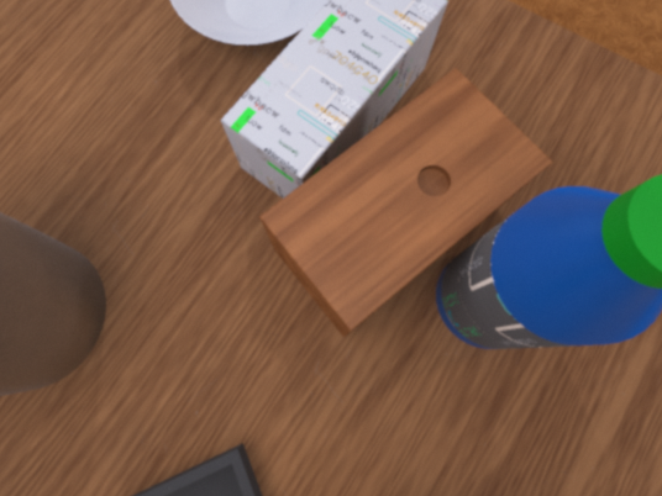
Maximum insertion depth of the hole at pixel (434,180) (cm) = 0.5
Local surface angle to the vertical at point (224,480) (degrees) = 90
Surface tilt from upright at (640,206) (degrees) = 90
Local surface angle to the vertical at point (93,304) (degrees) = 2
